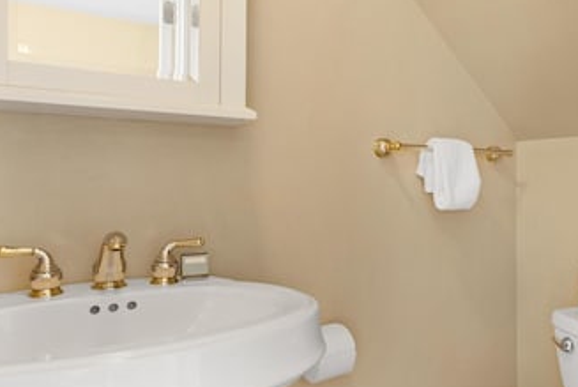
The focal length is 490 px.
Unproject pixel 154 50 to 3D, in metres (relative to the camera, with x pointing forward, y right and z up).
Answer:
(1.05, -0.27, 0.30)

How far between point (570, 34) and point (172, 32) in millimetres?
1016

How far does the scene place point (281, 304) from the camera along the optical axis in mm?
915

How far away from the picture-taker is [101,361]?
1.86 feet

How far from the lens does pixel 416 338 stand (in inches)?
56.8

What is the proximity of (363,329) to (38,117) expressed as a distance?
939 millimetres

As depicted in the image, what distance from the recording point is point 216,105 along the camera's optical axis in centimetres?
108

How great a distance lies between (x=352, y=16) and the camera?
4.45 ft

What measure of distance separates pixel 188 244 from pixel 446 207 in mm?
745

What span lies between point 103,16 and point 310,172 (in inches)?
23.0

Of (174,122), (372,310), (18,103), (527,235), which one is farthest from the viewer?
(527,235)

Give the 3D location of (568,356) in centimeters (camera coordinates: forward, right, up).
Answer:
(120, 72, -42)

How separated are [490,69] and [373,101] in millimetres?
420

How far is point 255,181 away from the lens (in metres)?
1.22

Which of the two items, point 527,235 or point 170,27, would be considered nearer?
point 170,27

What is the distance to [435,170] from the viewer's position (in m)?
1.40

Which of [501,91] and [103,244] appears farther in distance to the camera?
[501,91]

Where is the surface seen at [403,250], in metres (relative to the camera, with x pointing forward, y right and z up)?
(1.42, 0.34, -0.17)

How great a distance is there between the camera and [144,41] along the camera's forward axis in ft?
3.43

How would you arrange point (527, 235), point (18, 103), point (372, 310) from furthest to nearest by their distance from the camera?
point (527, 235) > point (372, 310) > point (18, 103)

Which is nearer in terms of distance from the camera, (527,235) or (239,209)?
(239,209)

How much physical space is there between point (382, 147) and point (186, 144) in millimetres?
548

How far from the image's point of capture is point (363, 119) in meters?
1.37
